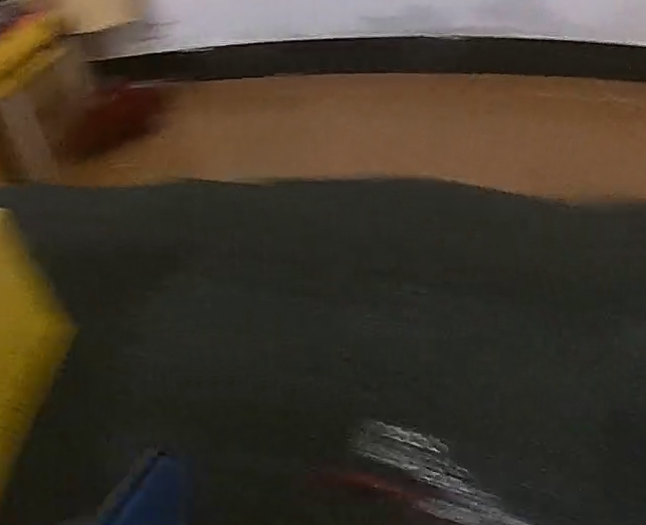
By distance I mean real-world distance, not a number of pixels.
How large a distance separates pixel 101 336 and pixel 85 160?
4.199 ft

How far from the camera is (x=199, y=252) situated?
448mm

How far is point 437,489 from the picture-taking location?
0.282 metres

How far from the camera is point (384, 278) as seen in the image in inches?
15.58

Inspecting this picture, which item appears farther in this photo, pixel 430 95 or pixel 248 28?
pixel 248 28

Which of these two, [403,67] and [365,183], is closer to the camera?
[365,183]

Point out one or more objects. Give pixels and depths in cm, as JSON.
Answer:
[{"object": "dark patterned cloth", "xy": [535, 306], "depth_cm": 35.6}]

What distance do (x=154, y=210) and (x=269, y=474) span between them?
0.271 metres

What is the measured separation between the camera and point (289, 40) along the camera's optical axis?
5.301ft

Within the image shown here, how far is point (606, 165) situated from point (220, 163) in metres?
0.860

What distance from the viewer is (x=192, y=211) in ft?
1.604

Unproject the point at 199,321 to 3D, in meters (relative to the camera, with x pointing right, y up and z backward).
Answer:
(-0.081, -0.038, -0.395)

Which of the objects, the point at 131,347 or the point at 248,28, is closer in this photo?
the point at 131,347

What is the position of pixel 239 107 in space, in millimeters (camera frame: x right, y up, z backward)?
(-230, 407, -1594)

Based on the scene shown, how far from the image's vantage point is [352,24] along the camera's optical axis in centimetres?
154.8

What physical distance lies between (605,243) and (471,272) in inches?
3.84

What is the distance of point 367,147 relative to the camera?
1.361m

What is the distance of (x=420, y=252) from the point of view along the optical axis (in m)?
0.409
